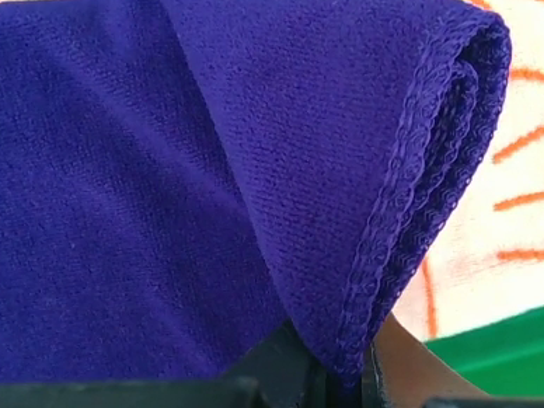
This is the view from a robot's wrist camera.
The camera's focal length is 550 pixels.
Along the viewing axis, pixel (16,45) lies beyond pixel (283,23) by 4.2 cm.
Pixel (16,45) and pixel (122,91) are 2.9 cm apart.
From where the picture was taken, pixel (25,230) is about 16.2 cm away.
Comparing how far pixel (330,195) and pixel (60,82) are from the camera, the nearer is pixel (330,195).
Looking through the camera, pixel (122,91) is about 15.8 cm away.
